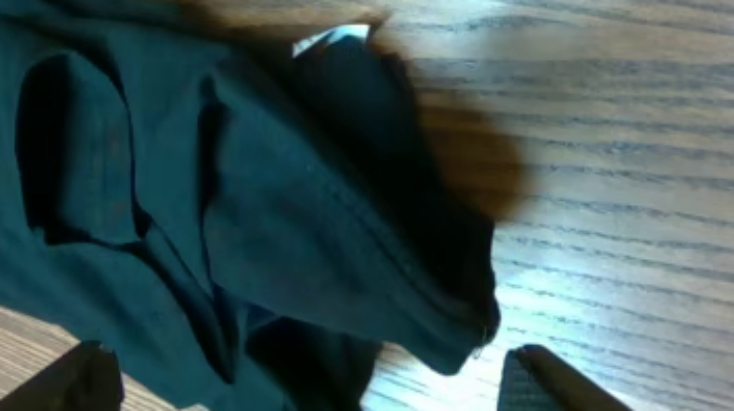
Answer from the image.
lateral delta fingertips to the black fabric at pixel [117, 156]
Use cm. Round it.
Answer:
6 centimetres left.
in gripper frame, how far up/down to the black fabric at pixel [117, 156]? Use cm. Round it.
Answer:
3 centimetres down.
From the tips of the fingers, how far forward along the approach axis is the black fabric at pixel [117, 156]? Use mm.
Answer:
129 millimetres.
